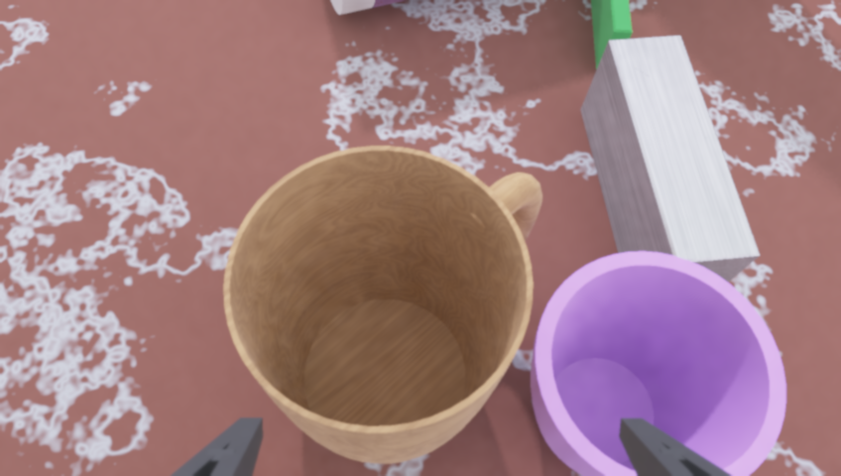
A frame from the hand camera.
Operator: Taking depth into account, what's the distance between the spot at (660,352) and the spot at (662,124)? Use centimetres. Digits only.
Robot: 8.2
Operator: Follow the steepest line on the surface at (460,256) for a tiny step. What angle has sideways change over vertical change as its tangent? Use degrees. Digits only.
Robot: 3
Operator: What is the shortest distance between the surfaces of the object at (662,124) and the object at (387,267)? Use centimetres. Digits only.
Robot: 4.5
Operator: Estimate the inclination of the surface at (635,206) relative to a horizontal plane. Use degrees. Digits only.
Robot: 90
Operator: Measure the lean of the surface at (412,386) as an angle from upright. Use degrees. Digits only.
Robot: 90
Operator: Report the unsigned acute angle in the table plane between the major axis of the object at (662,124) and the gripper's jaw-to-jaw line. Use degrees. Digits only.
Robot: 84
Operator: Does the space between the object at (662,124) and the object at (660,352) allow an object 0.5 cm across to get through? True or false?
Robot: True.
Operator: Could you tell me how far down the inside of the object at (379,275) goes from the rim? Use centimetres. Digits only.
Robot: 9.5
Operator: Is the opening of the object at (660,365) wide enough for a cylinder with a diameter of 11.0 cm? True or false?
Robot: False.
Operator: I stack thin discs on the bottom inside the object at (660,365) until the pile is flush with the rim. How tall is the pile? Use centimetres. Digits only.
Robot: 6.1
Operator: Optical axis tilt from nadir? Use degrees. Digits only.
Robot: 26
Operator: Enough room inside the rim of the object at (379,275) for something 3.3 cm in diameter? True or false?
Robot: True.
